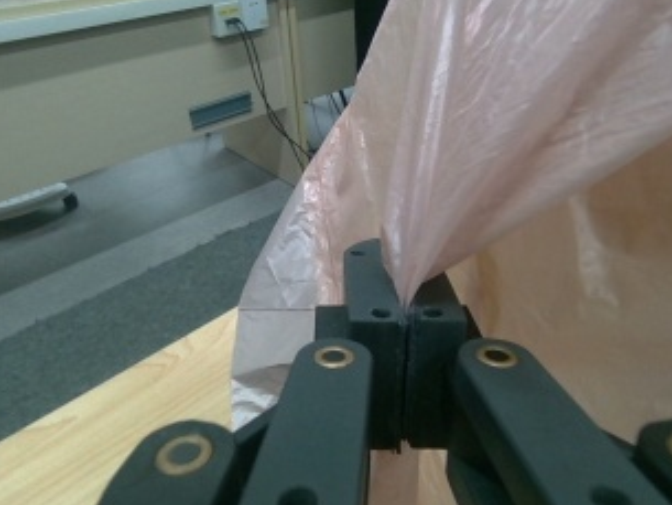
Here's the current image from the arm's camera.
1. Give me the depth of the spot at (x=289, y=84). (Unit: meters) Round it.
1.6 metres, roughly.
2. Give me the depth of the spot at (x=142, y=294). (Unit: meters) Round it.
1.4 metres, roughly.
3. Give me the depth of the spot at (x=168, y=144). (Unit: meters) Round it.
1.4 metres, roughly.
